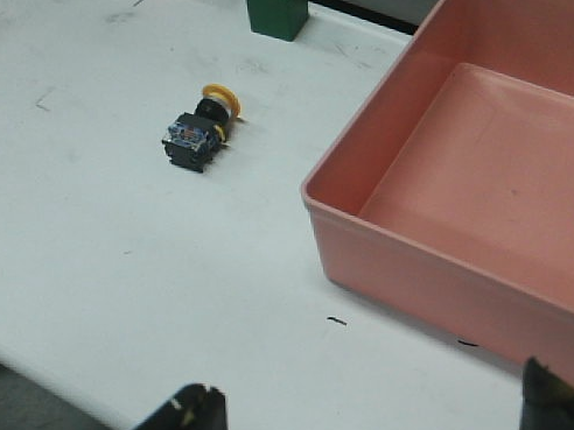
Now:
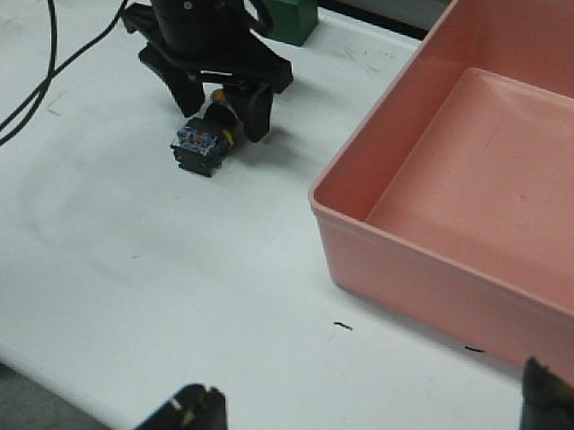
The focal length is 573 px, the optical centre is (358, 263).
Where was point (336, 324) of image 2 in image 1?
[330, 319]
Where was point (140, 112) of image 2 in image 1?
[130, 108]
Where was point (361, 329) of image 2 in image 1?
[354, 324]
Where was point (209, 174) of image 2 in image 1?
[200, 169]
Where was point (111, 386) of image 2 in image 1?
[104, 383]
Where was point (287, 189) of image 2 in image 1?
[279, 183]
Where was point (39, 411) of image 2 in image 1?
[29, 410]
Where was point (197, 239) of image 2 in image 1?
[190, 235]
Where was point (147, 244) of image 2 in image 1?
[139, 240]
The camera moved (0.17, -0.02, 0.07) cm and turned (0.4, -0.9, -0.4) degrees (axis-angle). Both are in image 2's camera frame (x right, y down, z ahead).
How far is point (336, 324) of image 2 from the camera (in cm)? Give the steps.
Same point in image 1: (330, 319)
Lens distortion: small
Corrected for the turn = (330, 319) rotated by (-0.4, 0.9, 0.4) degrees = (339, 323)
Disparity in x = 339 - 336 = 3 px, too small to triangulate
Depth ≈ 43.1 cm
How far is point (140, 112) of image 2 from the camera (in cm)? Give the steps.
Same point in image 1: (130, 108)
Lens distortion: small
Corrected for the turn = (130, 108) rotated by (-0.4, 0.9, 0.4) degrees = (142, 112)
Disparity in x = 142 - 140 = 2 px, too small to triangulate
Depth ≈ 55.6 cm
